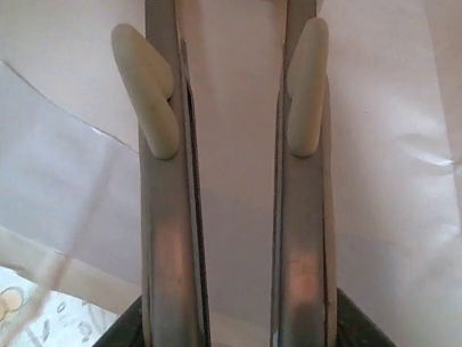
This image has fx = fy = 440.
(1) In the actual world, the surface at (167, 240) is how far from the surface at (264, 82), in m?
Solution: 0.17 m
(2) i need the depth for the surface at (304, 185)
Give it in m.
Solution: 0.08 m
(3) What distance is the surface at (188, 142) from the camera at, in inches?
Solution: 3 in
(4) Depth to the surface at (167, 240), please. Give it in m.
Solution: 0.08 m
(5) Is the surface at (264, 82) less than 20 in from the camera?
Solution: Yes
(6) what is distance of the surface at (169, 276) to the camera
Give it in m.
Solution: 0.07 m
